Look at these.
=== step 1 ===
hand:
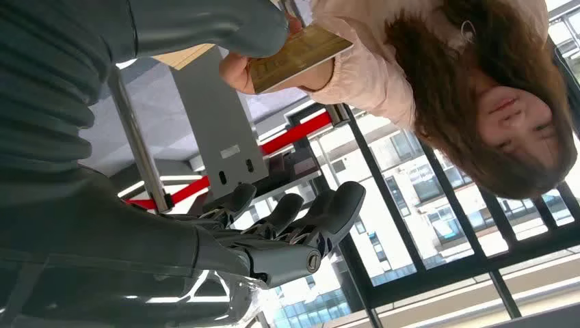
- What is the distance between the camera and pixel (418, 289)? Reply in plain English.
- The camera sees pixel (418, 289) at a depth of 3.26 m.
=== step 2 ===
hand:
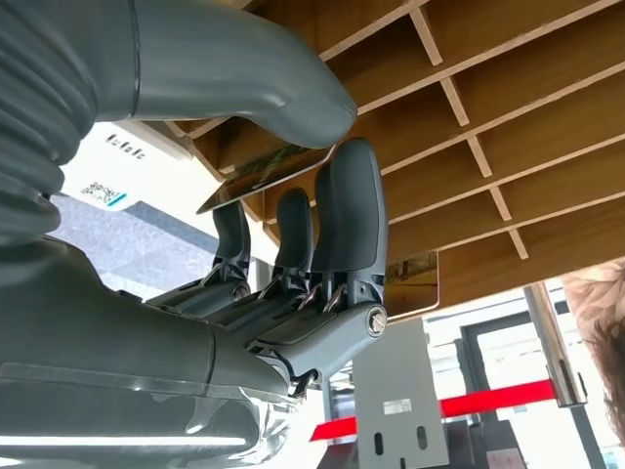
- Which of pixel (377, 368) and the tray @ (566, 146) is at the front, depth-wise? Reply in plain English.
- Of pixel (377, 368) and the tray @ (566, 146), the shallower in depth is the tray @ (566, 146).
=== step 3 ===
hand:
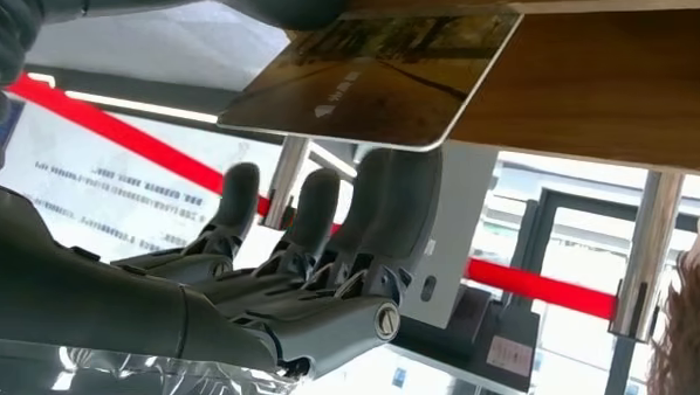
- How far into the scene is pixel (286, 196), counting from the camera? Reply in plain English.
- Relative to the camera, pixel (286, 196) sits at a depth of 1.38 m.
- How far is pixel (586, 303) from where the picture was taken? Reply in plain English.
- The range from the camera to pixel (586, 303) is 0.98 m.
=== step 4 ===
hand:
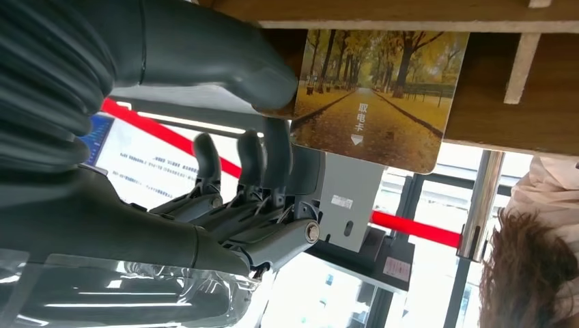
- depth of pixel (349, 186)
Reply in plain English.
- Looking through the camera, pixel (349, 186) is about 0.97 m away.
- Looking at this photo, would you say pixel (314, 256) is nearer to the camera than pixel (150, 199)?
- yes
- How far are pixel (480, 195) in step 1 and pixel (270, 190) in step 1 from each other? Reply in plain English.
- From pixel (480, 195) in step 1 to pixel (270, 190) in step 1 it is 3.02 m.
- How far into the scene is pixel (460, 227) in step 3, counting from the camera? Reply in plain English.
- Pixel (460, 227) in step 3 has a depth from the camera of 0.97 m.
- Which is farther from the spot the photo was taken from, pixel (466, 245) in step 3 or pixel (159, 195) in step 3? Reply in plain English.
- Depth comparison of pixel (466, 245) in step 3 and pixel (159, 195) in step 3: the farther is pixel (159, 195) in step 3.
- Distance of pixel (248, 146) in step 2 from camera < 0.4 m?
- yes
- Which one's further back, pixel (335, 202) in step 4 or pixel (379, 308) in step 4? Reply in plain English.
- Of pixel (335, 202) in step 4 and pixel (379, 308) in step 4, the more remote from the camera is pixel (379, 308) in step 4.
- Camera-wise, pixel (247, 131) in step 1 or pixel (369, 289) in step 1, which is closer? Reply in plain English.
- From the camera's viewpoint, the closer of pixel (247, 131) in step 1 and pixel (369, 289) in step 1 is pixel (247, 131) in step 1.
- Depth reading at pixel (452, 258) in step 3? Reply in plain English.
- Pixel (452, 258) in step 3 has a depth from the camera of 0.95 m.
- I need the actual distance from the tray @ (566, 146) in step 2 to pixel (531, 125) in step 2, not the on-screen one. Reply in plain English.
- The direct distance between the tray @ (566, 146) in step 2 and pixel (531, 125) in step 2 works out to 0.02 m.
